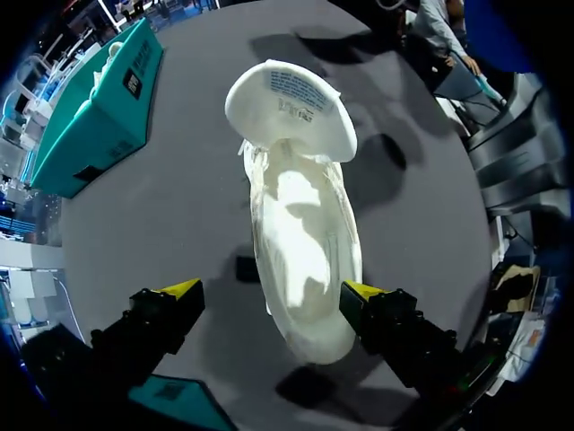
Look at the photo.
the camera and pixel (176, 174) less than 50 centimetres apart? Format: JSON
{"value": true}
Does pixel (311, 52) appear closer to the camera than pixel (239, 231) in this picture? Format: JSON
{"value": false}
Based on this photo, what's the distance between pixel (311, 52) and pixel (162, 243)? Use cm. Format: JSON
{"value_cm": 44}
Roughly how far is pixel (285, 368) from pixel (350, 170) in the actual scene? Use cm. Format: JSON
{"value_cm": 28}
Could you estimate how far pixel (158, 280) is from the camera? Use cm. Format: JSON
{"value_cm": 22}
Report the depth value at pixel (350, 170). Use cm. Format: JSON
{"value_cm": 23}
